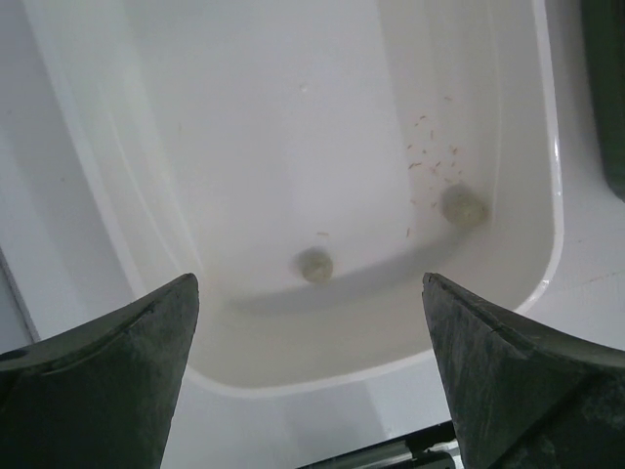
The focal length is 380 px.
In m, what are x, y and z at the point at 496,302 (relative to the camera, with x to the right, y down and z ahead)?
(0.150, 0.056, 0.313)

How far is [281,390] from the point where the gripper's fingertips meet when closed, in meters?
0.17

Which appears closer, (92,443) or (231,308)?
(92,443)

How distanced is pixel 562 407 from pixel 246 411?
0.38 meters

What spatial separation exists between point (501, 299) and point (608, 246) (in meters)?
0.18

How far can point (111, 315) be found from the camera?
0.10 m

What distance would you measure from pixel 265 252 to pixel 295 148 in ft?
0.33

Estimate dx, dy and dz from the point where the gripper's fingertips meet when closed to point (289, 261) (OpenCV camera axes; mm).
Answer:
(-23, 7, 216)

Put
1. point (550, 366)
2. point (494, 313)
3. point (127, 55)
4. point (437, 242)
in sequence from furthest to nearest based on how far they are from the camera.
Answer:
point (437, 242), point (127, 55), point (494, 313), point (550, 366)

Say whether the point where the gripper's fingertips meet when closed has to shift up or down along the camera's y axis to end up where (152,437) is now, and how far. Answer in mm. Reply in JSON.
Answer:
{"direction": "down", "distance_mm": 39}

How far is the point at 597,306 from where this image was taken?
16.08 inches

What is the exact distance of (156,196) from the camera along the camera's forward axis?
0.34 metres

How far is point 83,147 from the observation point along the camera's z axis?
9.76 inches

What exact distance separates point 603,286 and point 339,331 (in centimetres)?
29.5

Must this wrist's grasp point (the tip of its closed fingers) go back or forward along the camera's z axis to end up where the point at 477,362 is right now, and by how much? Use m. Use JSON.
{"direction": "back", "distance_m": 0.050}

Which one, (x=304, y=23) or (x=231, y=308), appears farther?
(x=231, y=308)

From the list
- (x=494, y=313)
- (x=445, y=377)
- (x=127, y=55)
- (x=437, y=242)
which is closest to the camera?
(x=494, y=313)

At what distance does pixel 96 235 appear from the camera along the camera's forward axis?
0.35 m

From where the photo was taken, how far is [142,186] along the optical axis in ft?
1.05

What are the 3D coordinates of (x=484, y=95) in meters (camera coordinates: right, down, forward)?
(0.150, -0.124, 0.334)

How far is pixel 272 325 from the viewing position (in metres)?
0.37

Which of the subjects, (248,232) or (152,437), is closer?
(152,437)

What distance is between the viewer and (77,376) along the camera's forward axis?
0.242ft

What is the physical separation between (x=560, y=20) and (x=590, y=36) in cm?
3.1

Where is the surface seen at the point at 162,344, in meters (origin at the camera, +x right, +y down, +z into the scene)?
(-0.046, 0.033, 0.113)

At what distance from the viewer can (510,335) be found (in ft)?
0.28

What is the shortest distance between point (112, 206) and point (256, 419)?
264 millimetres
